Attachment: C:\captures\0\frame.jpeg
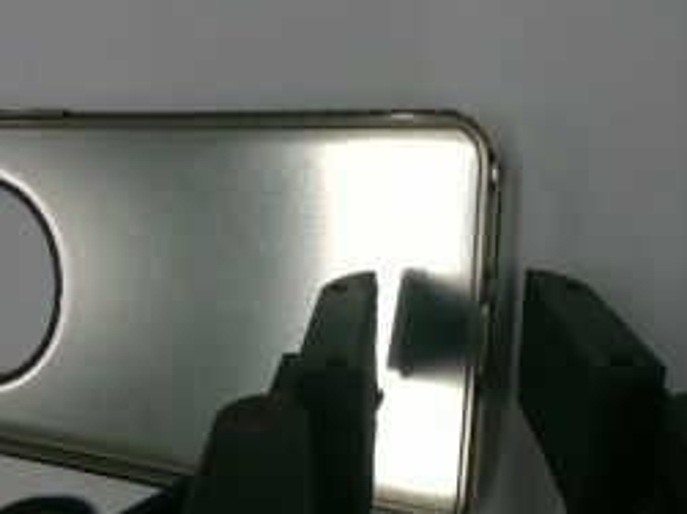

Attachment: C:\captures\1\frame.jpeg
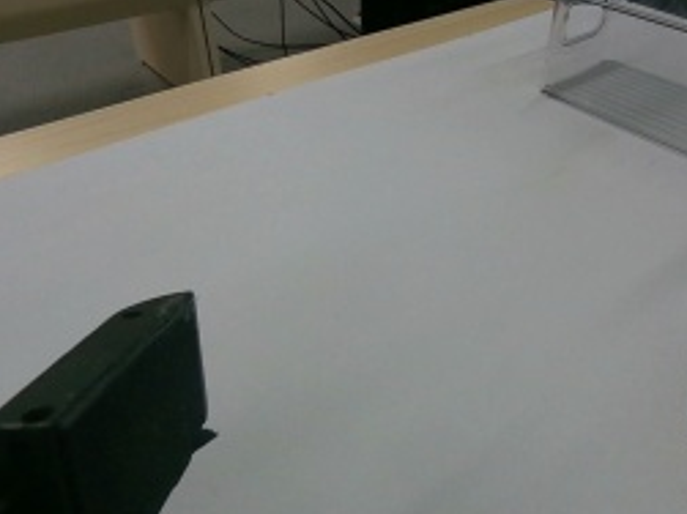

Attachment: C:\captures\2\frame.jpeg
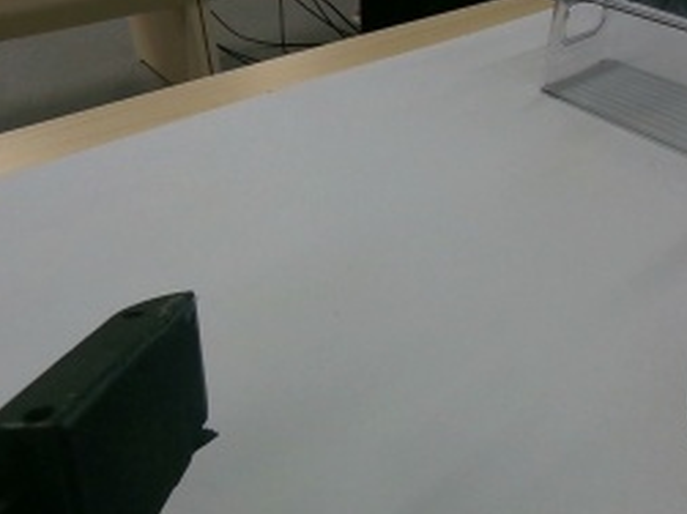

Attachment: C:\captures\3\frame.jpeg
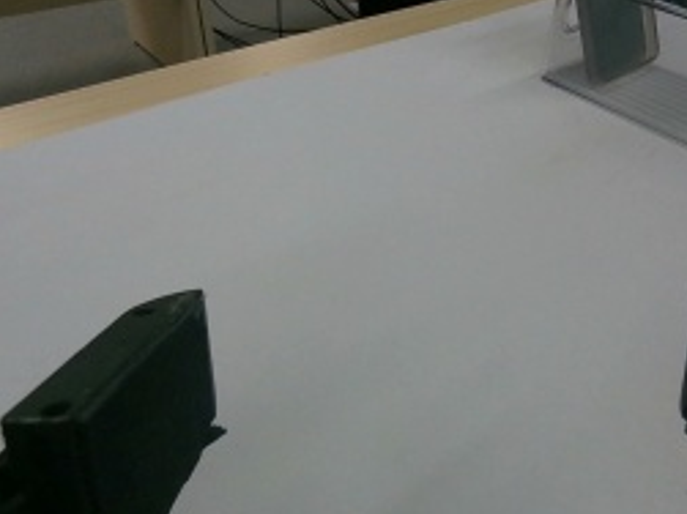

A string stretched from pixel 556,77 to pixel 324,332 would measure 294 mm.
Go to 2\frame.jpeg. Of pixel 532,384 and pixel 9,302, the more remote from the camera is pixel 9,302.
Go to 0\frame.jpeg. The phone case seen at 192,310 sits 139 mm from the camera.
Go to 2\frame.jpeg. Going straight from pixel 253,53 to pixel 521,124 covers 1870 mm.
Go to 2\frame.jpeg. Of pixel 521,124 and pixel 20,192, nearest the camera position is pixel 20,192.
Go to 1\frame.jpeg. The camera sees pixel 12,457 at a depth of 64 mm.
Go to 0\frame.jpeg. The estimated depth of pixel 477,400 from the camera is 111 mm.
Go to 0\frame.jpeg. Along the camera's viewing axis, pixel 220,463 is 61 mm out.
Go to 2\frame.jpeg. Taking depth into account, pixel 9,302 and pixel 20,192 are 91 mm apart.
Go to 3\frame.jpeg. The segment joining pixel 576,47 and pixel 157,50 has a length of 1863 mm.
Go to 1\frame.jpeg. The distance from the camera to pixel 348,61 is 530 mm.
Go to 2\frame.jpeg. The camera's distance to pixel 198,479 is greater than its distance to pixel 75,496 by 140 mm.
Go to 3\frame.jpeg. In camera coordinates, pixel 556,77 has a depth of 427 mm.
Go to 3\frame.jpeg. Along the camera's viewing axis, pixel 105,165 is 341 mm out.
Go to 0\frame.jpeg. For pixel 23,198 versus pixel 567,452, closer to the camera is pixel 567,452.
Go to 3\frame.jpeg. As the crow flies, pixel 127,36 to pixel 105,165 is 2133 mm.
